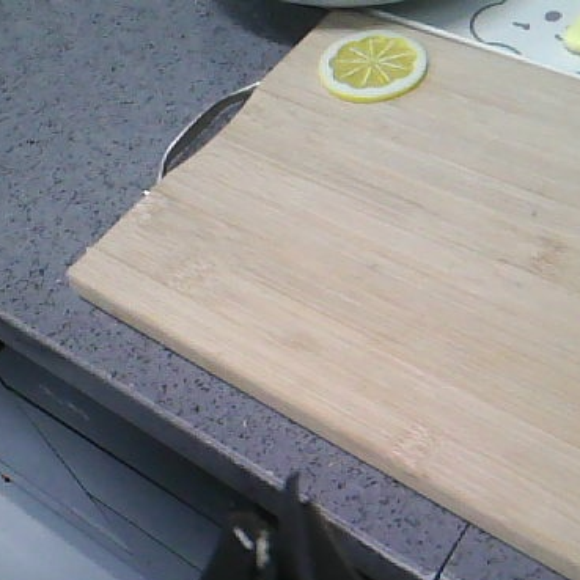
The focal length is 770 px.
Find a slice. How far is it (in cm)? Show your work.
Location: (371, 66)
Endpoints: (319, 66), (426, 66)
Span in pixels = 426 - 319 = 107 px
Actual span ≈ 5.8 cm
Depth = focal length × actual span / span in pixels = 770 × 5.8 / 107 = 41.7 cm
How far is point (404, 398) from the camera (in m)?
0.312
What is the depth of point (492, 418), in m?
0.302
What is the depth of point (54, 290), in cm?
38.6
